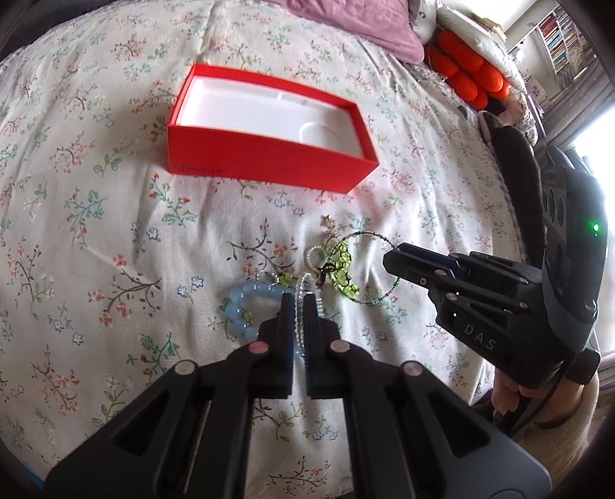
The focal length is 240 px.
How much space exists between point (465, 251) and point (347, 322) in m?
0.235

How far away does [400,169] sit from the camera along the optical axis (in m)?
0.299

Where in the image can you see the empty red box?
(269, 161)

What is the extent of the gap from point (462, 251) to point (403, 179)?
14.0cm

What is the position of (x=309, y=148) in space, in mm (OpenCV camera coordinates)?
(9, -71, 170)

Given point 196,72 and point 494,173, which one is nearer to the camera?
point 196,72

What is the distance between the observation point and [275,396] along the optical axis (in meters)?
0.066

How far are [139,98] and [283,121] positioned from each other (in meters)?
0.163

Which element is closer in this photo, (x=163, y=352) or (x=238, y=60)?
(x=163, y=352)

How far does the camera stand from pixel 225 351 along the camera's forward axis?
147 millimetres

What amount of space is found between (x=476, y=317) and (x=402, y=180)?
244mm

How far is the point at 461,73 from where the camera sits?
55.2 cm

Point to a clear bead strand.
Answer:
(299, 326)

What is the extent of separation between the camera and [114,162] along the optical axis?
14.9 centimetres

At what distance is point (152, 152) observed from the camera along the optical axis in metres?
0.167

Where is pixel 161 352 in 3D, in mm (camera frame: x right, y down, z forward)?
(-91, 74, 126)

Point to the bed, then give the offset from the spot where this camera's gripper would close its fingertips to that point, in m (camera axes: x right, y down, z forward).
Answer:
[115,230], offset (-0.134, -0.043, 0.007)

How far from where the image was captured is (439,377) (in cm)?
20.5

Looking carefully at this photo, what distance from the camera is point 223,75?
0.173 m

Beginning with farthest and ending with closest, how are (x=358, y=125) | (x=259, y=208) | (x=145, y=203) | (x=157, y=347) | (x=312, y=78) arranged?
1. (x=312, y=78)
2. (x=358, y=125)
3. (x=259, y=208)
4. (x=145, y=203)
5. (x=157, y=347)
